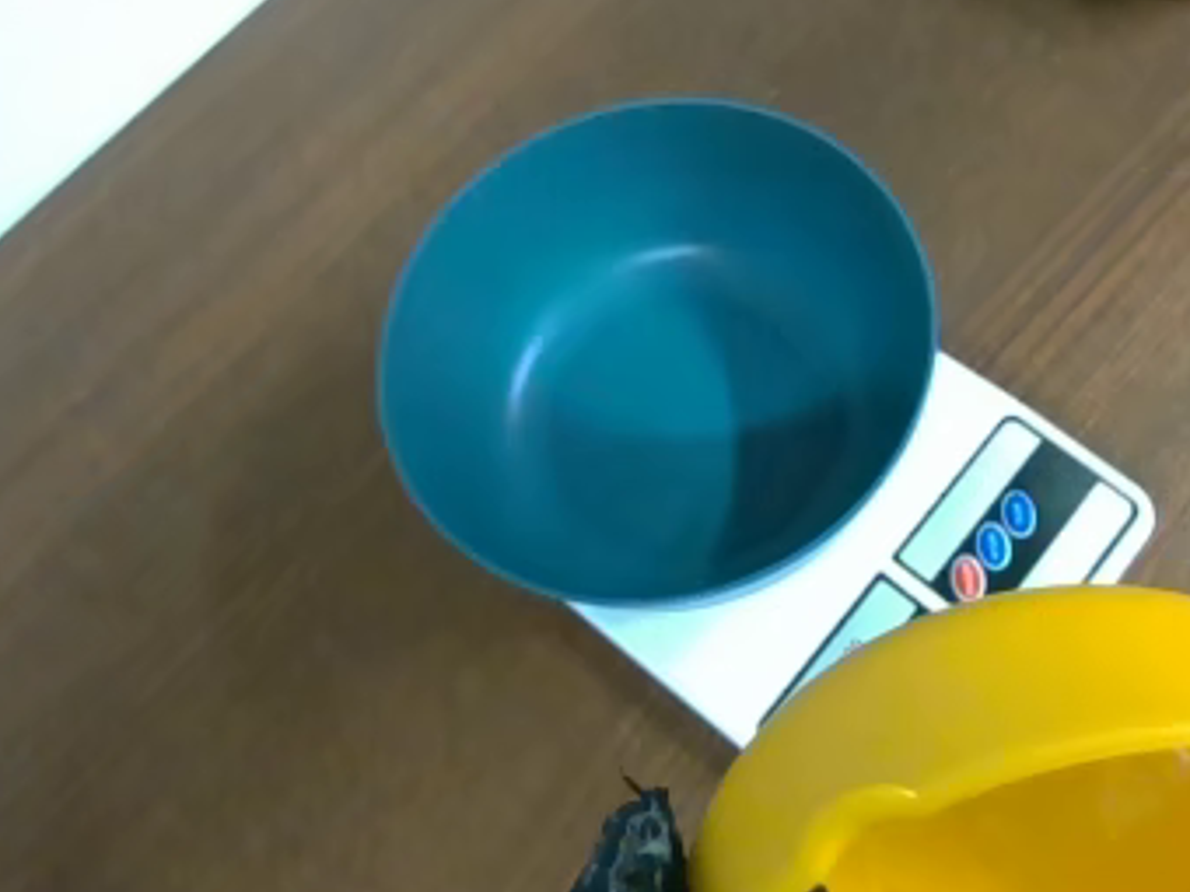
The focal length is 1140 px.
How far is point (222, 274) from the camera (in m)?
0.498
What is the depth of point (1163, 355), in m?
0.422
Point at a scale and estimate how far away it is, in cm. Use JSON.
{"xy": [999, 512], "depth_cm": 38.6}
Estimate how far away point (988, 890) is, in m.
0.108
